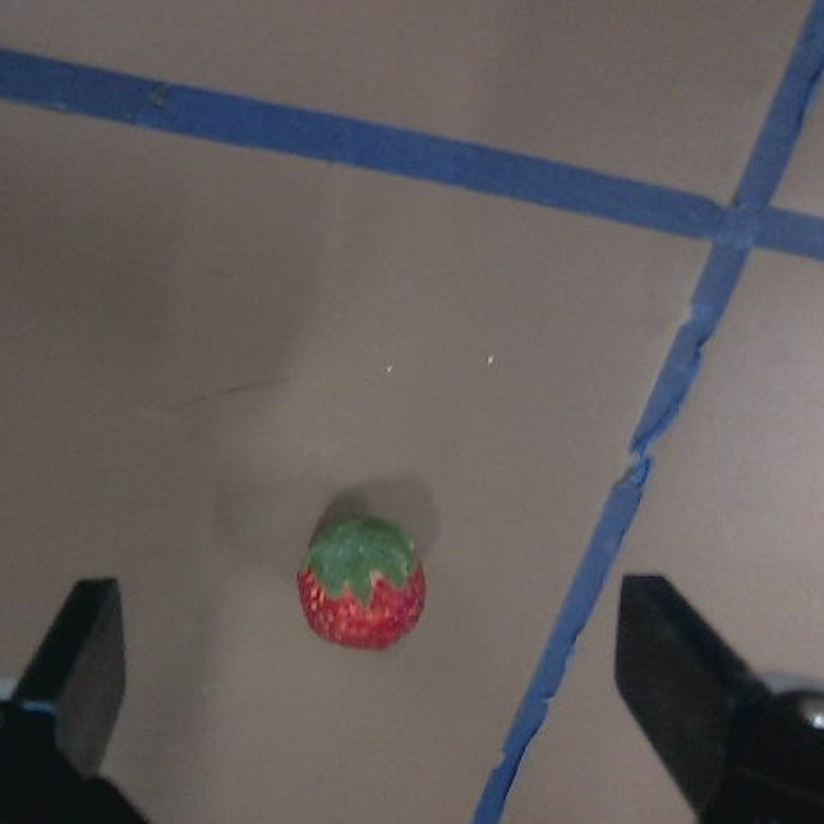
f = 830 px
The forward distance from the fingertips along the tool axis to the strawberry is 3.5 centimeters.
